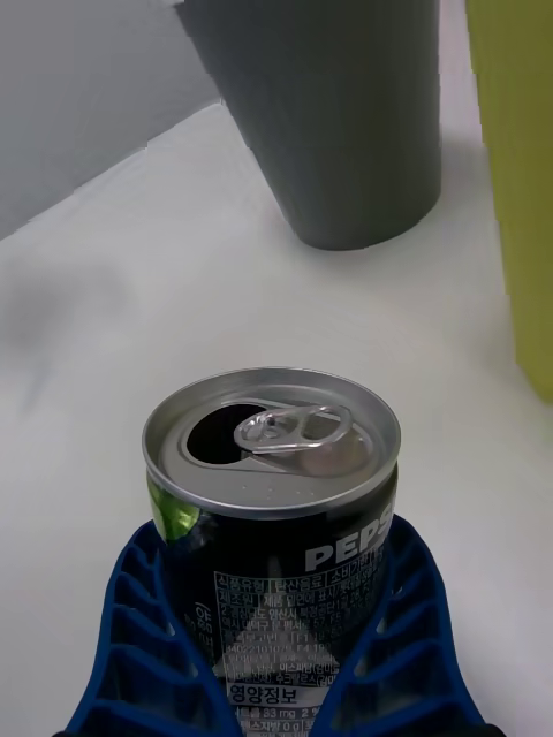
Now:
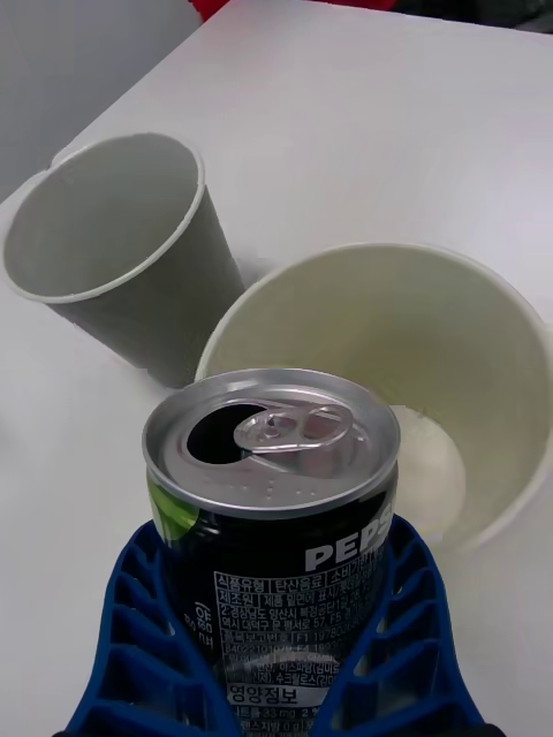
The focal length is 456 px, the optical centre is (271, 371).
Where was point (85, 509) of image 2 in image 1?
[188, 364]
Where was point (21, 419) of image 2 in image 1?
[139, 283]
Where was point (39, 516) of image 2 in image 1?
[134, 368]
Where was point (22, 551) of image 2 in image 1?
[105, 400]
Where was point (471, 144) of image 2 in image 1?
out of view
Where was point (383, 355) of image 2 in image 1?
out of view
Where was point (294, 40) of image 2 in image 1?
out of view
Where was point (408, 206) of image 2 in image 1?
out of view
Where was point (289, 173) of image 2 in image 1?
hidden
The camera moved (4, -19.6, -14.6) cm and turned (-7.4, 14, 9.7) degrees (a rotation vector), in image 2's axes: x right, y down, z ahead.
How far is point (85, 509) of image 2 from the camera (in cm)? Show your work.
In image 1: (188, 364)
Lens distortion: small
With the camera's turn undone = (188, 364) rotated by (7.4, -14, -9.7) degrees = (59, 327)
Disparity in y = 327 − 509 = -182 px
Pixels from centre = 327 − 371 = -44 px
Depth = (focal length × move down − pixels from centre × move ahead) ÷ disparity = (456 × (-19.6) − (-44) × (-14.6)) ÷ (-182) = (-8937.6 − 642.4) ÷ (-182) = -9580 ÷ (-182) = 52.6 cm
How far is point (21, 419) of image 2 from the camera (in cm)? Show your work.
In image 1: (139, 283)
Lens distortion: small
With the camera's turn undone = (139, 283) rotated by (7.4, -14, -9.7) degrees = (-22, 244)
Disparity in y = 244 − 419 = -175 px
Pixels from centre = 244 − 371 = -127 px
Depth = (focal length × move down − pixels from centre × move ahead) ÷ disparity = (456 × (-19.6) − (-127) × (-14.6)) ÷ (-175) = (-8937.6 − 1854.2) ÷ (-175) = -10791.8 ÷ (-175) = 61.7 cm
